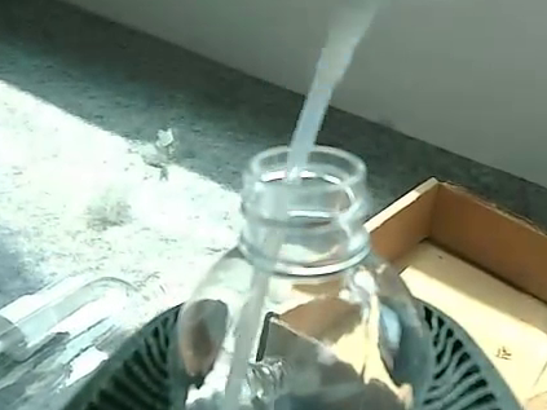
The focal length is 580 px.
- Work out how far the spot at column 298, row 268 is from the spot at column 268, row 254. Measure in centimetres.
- 0.6 cm.
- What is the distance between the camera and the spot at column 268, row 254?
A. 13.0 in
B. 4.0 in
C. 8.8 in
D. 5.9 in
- B.
